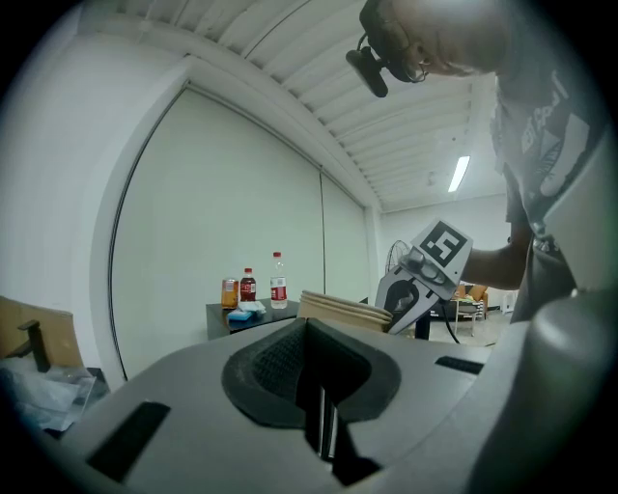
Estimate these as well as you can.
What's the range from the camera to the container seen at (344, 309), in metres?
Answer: It's about 0.202 metres away.
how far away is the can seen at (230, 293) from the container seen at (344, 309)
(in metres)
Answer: The distance is about 0.466 metres.
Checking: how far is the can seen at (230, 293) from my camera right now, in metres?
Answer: It's roughly 0.498 metres from the lens.
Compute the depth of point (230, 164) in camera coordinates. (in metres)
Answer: 0.924 metres or so.
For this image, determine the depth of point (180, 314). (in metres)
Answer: Estimated at 0.590 metres.
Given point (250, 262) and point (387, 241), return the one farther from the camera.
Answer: Point (387, 241), I'd say.
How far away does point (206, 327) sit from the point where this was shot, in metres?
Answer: Its depth is about 0.681 metres.
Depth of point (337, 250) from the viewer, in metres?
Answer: About 1.975 metres.
